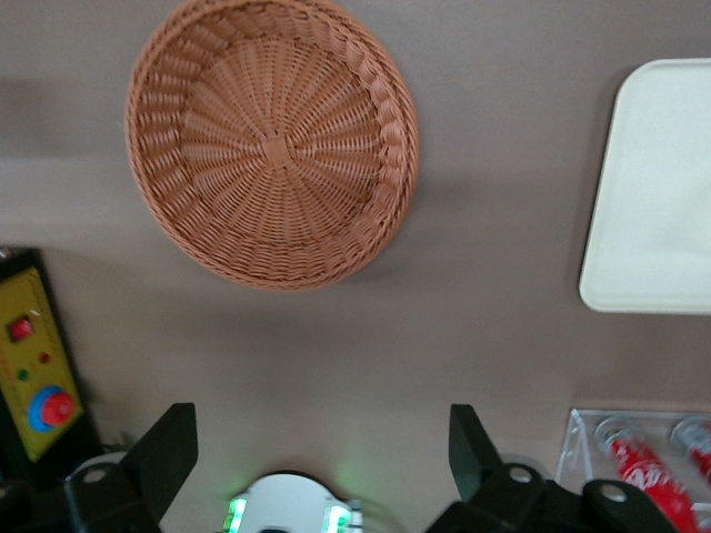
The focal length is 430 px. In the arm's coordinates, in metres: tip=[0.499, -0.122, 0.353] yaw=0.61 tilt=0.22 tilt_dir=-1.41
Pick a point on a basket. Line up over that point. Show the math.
Basket: at (272, 122)
Going straight down, the gripper lands at: (373, 215)
Error right in the image ≈ -0.108 m
Error up in the image ≈ 0.093 m
Image right, in the arm's axes = (cos(yaw), sin(yaw)) = (cos(0.61), sin(0.61)) = (0.820, 0.573)
Image up, in the arm's axes = (-sin(yaw), cos(yaw)) = (-0.573, 0.820)
Move = error right × image right + error up × image up = -0.108 × (0.820, 0.573) + 0.093 × (-0.573, 0.820) = (-0.142, 0.014) m
Goal = tip + move = (0.499, -0.122) + (-0.142, 0.014) = (0.357, -0.108) m
Length of the move = √((-0.142)² + 0.014²) = 0.143 m
Lined up to begin with (within 0.02 m)? 0.143 ≥ 0.02, so no
